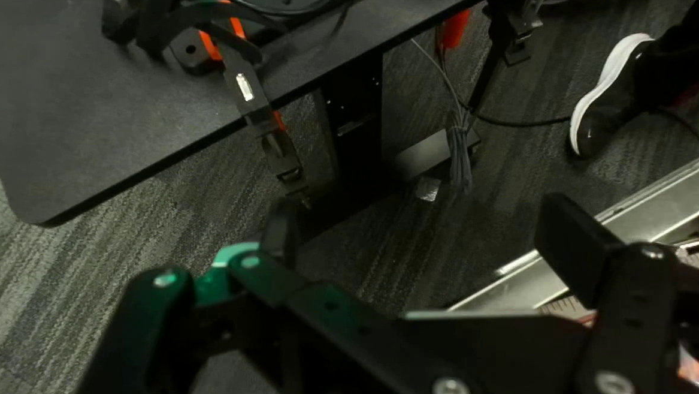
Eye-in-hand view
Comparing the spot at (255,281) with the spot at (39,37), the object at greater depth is the spot at (39,37).
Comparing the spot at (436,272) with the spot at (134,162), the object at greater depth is the spot at (436,272).
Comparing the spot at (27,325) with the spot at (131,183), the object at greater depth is the spot at (27,325).
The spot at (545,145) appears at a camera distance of 108.7 centimeters.
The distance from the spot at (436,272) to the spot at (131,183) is 81.0 centimeters.
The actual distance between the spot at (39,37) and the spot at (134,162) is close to 14.0 centimeters.
